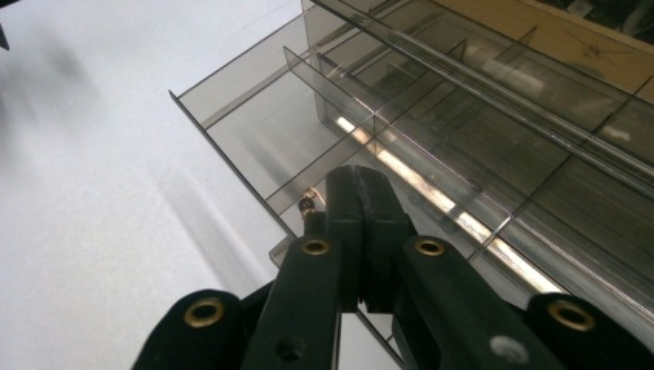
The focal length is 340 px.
Judging by eye, point [366, 298] is 8.4 centimetres from the camera.
From the lens, point [193, 279] is about 21.2 centimetres away.
From the viewpoint of this photo, point [94, 37] is 36.1 centimetres away.
The estimated depth of point [397, 304] from the camera is 7.7 centimetres.
The depth of point [130, 151] is 27.3 centimetres.
The scene depth at point [426, 224] is 21.4 centimetres.
The distance between the lens and point [16, 133] is 29.5 centimetres.
